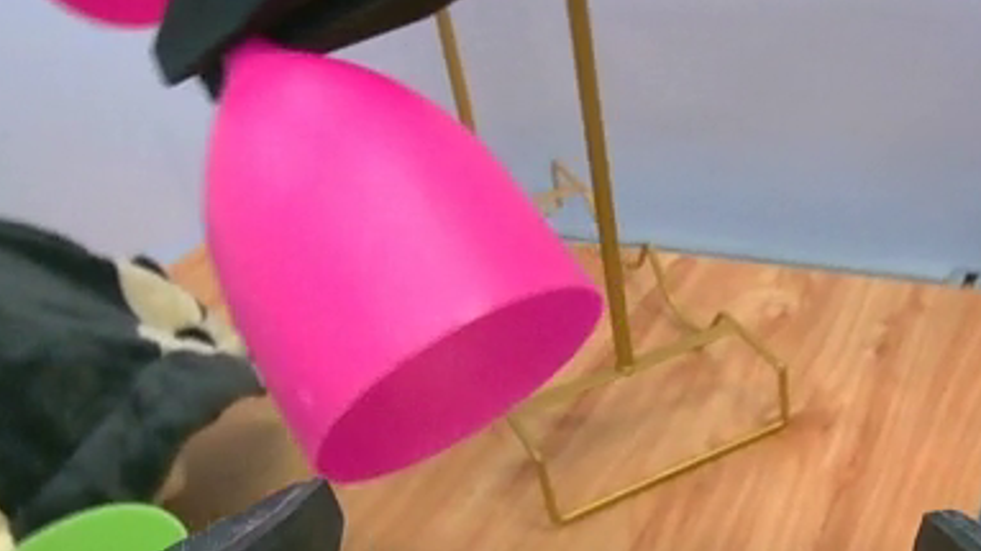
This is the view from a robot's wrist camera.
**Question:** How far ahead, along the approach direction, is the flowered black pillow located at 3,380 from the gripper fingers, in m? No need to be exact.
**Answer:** 0.19m.

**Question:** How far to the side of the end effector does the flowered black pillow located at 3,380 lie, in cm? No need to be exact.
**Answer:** 27cm to the left.

